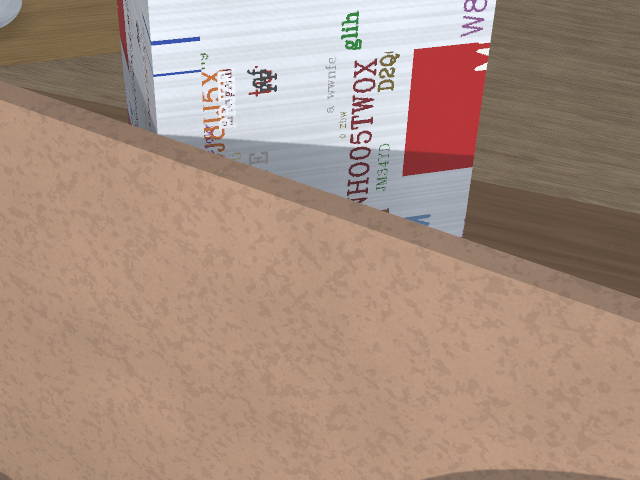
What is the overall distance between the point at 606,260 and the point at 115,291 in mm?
271

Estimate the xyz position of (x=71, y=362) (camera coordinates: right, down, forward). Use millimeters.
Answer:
(-62, 31, 279)

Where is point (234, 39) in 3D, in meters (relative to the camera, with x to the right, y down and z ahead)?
(-0.017, -0.039, 0.218)

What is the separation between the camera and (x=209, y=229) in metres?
0.227

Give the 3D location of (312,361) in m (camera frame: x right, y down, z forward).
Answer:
(-0.002, 0.026, 0.234)

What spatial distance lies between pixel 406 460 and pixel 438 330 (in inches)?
1.57

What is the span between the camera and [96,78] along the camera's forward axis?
2.003 meters

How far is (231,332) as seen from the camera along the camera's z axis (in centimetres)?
24.2

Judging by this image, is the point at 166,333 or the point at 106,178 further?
the point at 166,333

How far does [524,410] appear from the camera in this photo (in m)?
0.212

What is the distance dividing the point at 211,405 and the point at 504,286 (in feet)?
0.299

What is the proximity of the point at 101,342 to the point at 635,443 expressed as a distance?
0.421 feet

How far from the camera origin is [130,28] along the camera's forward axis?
0.847 ft

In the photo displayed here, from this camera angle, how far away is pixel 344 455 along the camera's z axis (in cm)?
24.7

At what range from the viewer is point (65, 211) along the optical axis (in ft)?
0.808

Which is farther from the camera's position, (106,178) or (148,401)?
(148,401)

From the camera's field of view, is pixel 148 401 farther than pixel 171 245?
Yes

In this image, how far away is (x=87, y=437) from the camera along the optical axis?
0.296m

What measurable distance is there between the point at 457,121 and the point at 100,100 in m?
1.764

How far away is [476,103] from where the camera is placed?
0.799 ft
